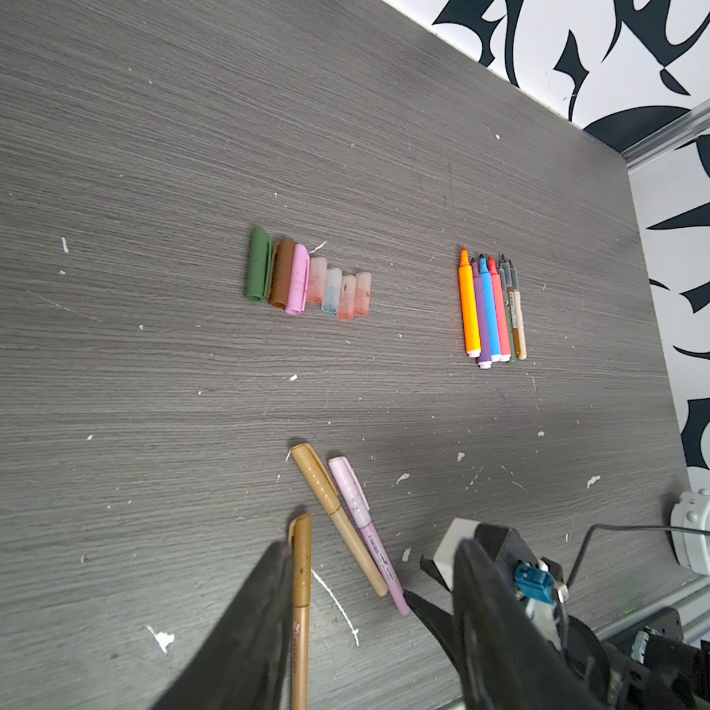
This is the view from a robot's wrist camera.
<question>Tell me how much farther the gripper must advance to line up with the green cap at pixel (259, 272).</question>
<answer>around 25.2 cm</answer>
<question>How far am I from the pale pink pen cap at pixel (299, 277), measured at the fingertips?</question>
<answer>around 27.1 cm</answer>
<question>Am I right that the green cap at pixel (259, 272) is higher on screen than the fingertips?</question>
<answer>yes</answer>
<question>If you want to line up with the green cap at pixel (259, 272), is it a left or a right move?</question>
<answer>left</answer>
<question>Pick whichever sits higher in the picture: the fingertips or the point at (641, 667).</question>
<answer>the fingertips</answer>
